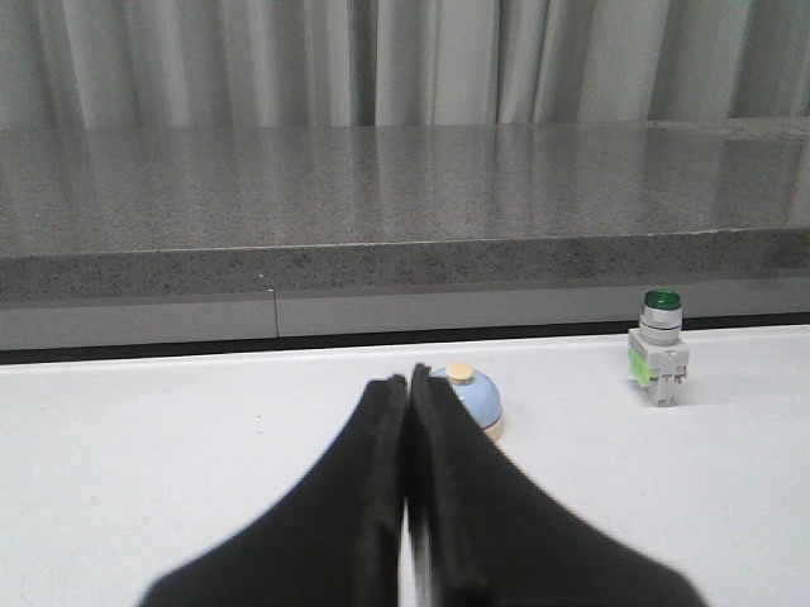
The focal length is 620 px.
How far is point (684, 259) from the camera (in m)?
0.535
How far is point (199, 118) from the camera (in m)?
1.061
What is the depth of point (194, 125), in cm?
107.0
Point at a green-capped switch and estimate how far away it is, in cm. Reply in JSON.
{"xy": [660, 362], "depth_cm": 44.6}
